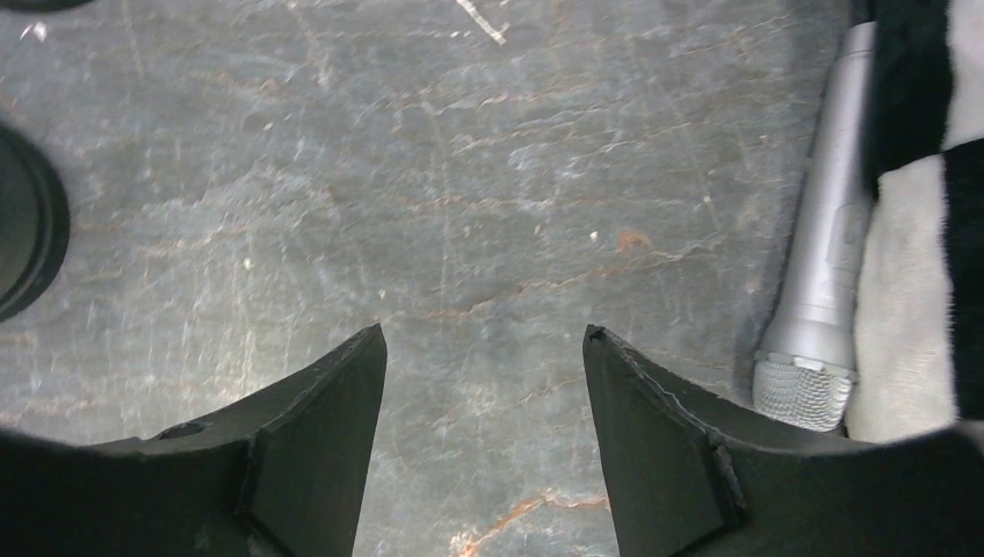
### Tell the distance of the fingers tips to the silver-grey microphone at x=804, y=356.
19.6 centimetres

